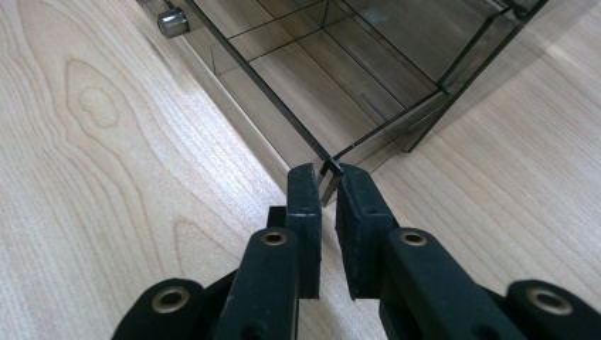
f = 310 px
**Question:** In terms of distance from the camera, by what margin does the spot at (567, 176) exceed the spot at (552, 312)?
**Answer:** 9.9 cm.

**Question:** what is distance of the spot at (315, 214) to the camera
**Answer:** 7.3 cm.

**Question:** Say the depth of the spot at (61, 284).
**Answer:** 10.3 cm.

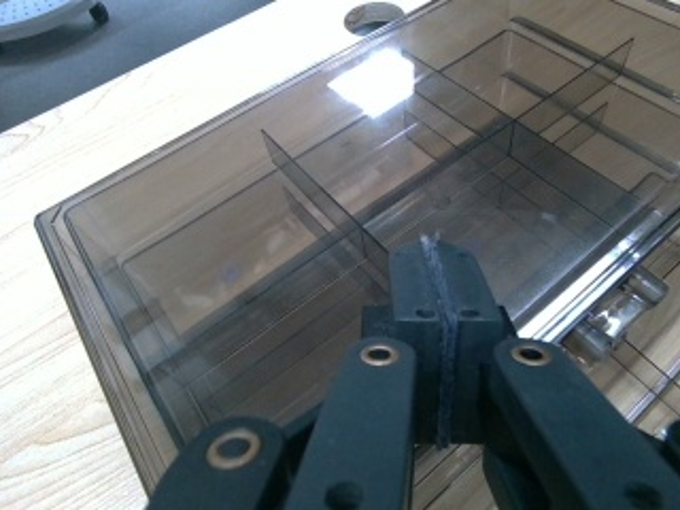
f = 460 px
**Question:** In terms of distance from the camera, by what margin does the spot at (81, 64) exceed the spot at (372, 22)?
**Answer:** 110.3 cm.

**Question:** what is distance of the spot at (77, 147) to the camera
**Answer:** 33.1 cm.

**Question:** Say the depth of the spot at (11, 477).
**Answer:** 21.5 cm.

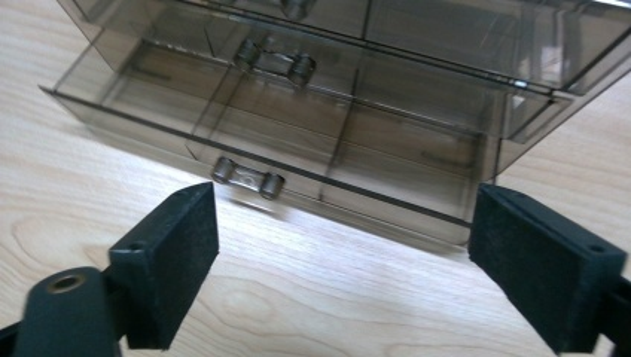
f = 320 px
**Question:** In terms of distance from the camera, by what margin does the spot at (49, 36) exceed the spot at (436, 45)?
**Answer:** 10.7 cm.

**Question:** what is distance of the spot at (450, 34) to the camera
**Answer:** 10.6 cm.

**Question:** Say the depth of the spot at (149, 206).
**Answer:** 17.1 cm.

